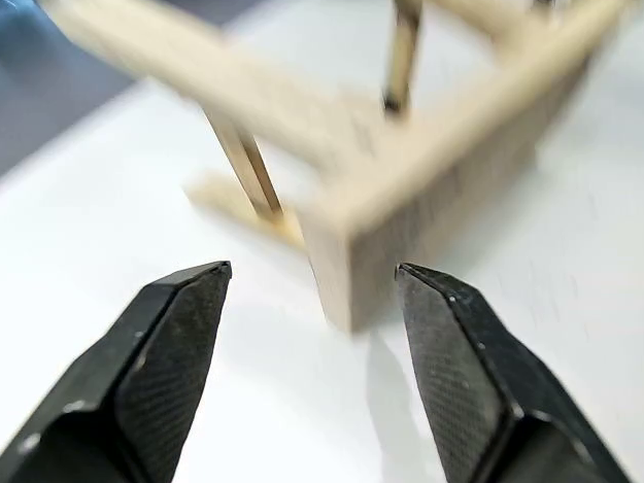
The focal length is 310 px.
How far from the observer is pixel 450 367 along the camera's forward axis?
6.5 centimetres

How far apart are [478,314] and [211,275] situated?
67mm

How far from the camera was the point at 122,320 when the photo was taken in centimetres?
6.1

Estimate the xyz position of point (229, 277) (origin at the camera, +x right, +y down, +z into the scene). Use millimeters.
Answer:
(-31, 12, 103)

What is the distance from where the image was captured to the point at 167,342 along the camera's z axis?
0.204ft

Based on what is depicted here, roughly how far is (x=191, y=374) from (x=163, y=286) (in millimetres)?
22

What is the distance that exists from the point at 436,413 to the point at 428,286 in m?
0.030

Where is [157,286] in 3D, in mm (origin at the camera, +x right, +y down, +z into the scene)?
(-38, 10, 71)

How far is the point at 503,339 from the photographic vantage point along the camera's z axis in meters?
0.060

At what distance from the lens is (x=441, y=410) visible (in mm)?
69

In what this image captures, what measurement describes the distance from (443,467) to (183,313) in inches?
2.65

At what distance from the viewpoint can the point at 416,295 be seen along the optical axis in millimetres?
85

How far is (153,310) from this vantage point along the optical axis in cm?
6.4

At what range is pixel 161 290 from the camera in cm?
7.0

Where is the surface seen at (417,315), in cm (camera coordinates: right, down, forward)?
(2.6, 2.0, 8.4)

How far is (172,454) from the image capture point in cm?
6.4
